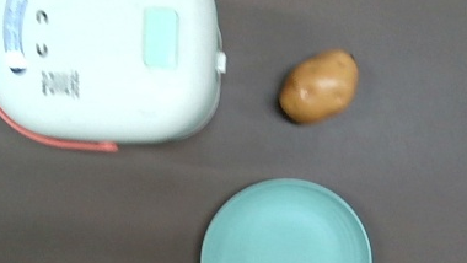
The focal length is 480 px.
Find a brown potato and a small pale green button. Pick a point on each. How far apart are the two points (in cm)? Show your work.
Brown potato: pixel (320, 87), depth: about 49.7 cm
Small pale green button: pixel (161, 20), depth: about 36.4 cm
Gap across the image: about 14.4 cm
Depth gap = 49.7 - 36.4 = 13.3 cm
Distance = sqrt(gap across the image^2 + depth gap^2) = sqrt(14.4^2 + 13.3^2) = 19.6 cm
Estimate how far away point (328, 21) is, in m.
0.543
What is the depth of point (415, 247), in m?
0.566
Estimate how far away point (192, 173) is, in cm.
56.1
